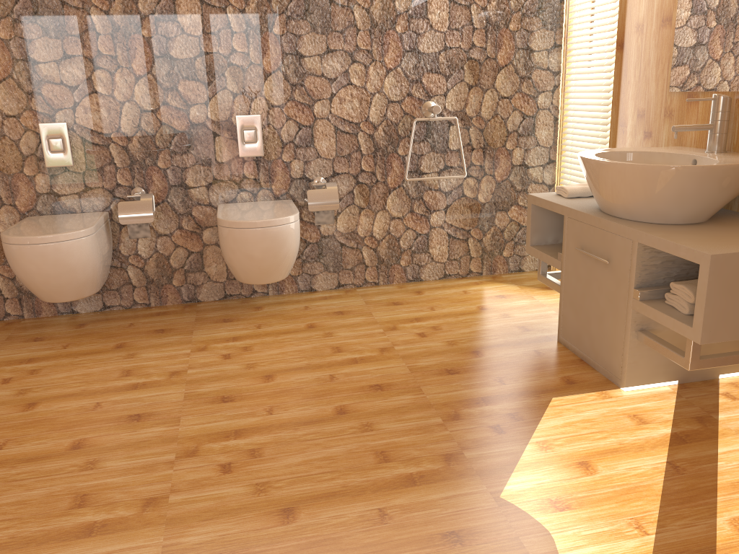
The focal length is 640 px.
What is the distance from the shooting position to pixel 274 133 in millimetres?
3144

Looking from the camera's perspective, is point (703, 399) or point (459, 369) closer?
point (703, 399)

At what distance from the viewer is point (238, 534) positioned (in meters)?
1.57

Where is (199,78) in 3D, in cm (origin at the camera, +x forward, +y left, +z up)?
(301, 80, 93)

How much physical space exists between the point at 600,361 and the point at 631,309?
0.30 m

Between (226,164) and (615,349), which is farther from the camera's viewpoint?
(226,164)

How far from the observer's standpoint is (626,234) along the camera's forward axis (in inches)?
83.6

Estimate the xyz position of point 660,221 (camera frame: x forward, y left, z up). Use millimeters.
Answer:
(2130, -969, 186)

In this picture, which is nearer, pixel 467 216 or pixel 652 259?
pixel 652 259

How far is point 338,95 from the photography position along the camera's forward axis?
3.16 meters

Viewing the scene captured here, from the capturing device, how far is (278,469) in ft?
6.01

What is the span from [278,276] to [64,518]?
1517mm

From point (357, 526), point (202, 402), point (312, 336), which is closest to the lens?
point (357, 526)

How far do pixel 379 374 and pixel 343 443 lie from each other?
1.63 ft

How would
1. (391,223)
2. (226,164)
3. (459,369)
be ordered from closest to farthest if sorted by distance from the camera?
(459,369), (226,164), (391,223)

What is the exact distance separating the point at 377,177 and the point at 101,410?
69.3 inches

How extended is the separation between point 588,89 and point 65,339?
9.05 feet

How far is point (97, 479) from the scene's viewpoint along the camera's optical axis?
181 cm

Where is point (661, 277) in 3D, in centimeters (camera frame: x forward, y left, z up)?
(212, -97, 0)

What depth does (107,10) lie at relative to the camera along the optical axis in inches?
112

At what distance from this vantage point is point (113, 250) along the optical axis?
3.14 meters

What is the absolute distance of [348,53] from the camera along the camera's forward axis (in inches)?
123

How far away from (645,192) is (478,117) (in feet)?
4.61
